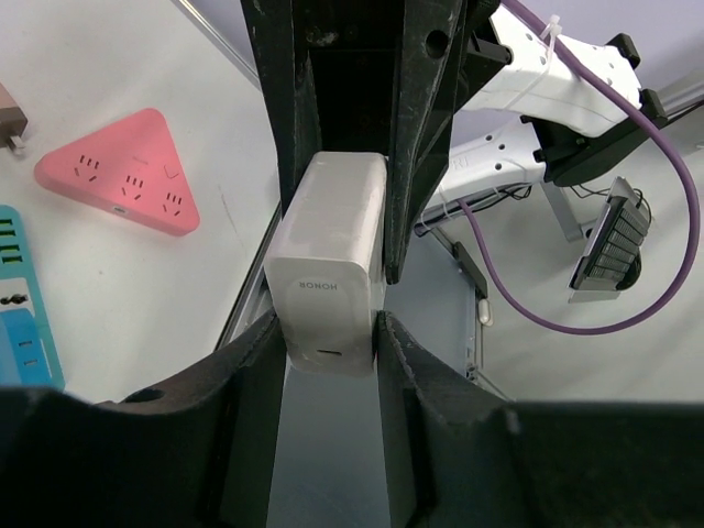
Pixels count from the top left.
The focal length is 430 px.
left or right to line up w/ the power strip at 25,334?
left
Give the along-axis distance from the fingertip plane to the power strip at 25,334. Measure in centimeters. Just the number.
5.7
